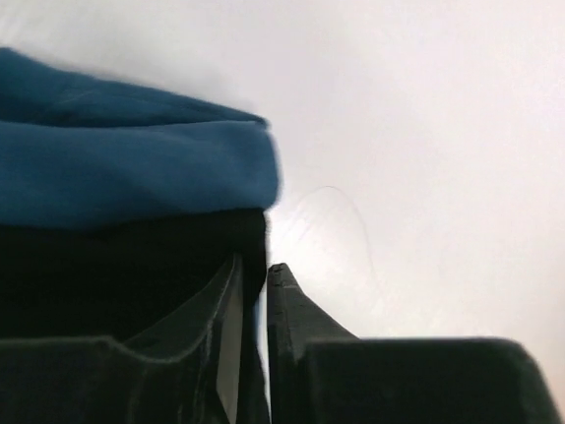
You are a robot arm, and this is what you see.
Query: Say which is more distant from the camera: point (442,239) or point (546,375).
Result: Point (546,375) is farther.
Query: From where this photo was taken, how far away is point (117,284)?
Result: It's about 13.5 cm away.
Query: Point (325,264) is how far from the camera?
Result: 20.7 cm.
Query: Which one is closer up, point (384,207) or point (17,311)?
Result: That's point (17,311).
